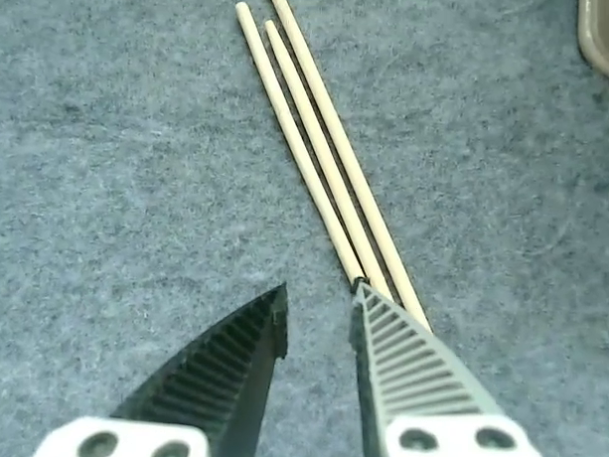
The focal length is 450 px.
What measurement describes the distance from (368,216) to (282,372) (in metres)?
0.066

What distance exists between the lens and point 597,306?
15.9cm

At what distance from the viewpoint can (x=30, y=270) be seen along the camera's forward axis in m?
0.179

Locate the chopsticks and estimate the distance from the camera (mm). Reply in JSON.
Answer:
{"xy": [320, 155], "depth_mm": 174}

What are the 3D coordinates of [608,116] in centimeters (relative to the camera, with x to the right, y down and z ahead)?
(11.4, -4.2, 16.9)

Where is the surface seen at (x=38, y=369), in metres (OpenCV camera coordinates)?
(-0.101, 0.053, 0.171)

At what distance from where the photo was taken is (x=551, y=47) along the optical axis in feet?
0.576

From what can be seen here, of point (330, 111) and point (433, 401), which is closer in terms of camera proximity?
point (433, 401)

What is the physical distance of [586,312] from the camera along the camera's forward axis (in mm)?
159

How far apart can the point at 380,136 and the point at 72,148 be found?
4.97 inches

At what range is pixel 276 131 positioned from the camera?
180 mm

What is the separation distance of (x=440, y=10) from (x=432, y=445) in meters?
0.169

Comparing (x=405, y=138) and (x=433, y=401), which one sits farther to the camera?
(x=405, y=138)

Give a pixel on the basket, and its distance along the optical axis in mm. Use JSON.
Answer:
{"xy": [603, 32], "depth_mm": 165}

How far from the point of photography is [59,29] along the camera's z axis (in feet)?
0.643

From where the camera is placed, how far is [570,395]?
0.155 meters

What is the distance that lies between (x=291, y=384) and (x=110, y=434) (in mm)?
94

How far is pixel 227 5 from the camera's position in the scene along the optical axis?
0.191 m

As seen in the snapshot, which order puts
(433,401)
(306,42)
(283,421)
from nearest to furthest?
(433,401), (283,421), (306,42)
